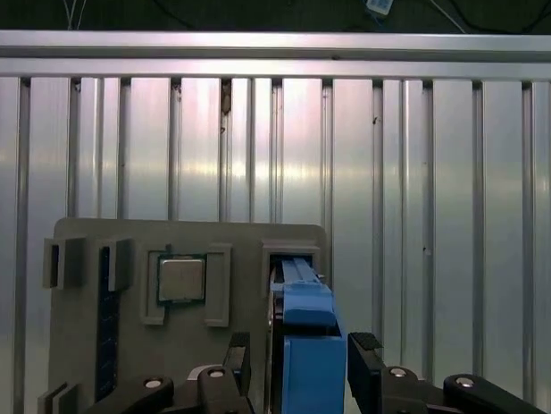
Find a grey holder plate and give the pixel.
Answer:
(92, 240)

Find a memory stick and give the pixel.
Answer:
[107,321]

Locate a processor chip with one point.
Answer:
(182, 278)

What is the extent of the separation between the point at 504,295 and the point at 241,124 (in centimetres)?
24.6

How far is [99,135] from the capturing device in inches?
11.05

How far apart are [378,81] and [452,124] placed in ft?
0.22

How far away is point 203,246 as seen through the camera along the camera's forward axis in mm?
266

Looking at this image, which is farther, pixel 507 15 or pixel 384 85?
pixel 507 15

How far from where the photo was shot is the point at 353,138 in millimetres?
279

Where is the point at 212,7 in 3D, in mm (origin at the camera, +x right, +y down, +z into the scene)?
(-200, -638, 1131)

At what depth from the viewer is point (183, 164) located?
0.28 meters

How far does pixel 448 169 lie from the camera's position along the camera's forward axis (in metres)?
0.28

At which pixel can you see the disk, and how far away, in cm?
[306,312], 11.4 cm

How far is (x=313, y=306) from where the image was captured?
0.378ft

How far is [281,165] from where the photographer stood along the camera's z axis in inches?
10.97

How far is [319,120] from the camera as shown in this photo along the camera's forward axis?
0.28m

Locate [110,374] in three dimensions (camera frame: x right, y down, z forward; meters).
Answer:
(-0.121, 0.122, 0.255)

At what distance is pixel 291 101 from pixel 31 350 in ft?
0.92

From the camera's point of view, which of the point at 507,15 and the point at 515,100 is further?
the point at 507,15

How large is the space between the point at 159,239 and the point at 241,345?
15.6 centimetres
